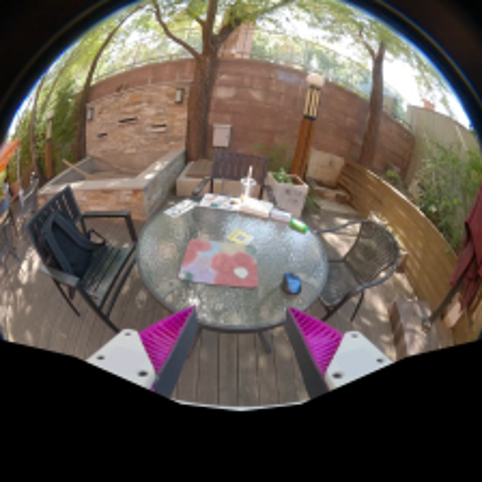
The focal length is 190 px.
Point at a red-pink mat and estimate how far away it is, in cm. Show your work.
Pixel: (216, 263)
Edge pixels: (184, 257), (256, 270)
Apparent size = sqrt((256 - 184)^2 + (270 - 257)^2) = 73 px
Physical size ≈ 25.7 cm
Depth = focal length * physical size / apparent size = 190 * 25.7 / 73 = 66.9 cm
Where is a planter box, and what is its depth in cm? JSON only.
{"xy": [287, 194], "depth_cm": 212.4}
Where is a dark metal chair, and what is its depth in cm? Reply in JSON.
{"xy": [110, 272], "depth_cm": 86.7}
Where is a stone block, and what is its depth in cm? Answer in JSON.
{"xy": [130, 183], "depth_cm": 174.5}
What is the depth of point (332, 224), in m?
2.53
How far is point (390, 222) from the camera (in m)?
2.21
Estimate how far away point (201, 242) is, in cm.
72.1
